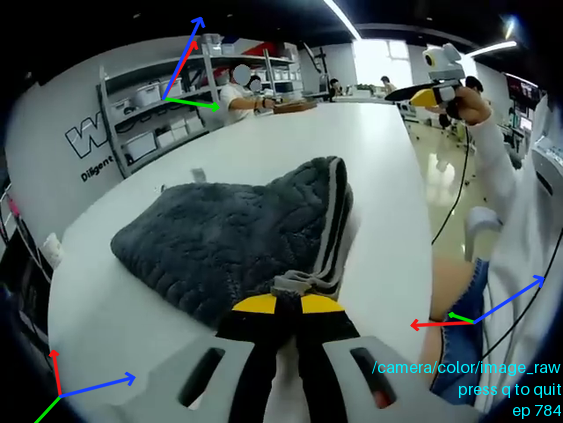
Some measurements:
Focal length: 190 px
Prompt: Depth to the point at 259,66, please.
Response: 316 cm.

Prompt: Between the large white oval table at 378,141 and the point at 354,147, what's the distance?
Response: It comes to 10 cm.

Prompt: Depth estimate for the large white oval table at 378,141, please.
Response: The camera is 44 cm from the large white oval table at 378,141.

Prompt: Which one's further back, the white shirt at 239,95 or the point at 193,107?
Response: That would be the point at 193,107.

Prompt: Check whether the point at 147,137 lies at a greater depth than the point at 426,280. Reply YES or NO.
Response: YES

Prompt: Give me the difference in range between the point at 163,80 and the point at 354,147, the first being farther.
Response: The point at 163,80 sits 138 cm further back.

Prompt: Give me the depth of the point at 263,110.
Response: Maybe 159 cm.

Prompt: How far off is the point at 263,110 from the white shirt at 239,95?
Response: About 34 cm, straight-line.

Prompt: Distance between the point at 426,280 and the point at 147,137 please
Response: About 262 cm, straight-line.

